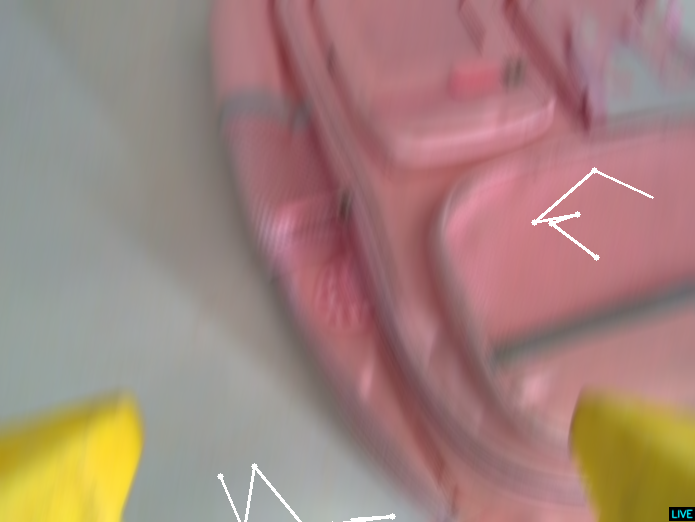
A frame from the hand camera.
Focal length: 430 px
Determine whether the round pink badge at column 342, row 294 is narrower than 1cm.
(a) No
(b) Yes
a
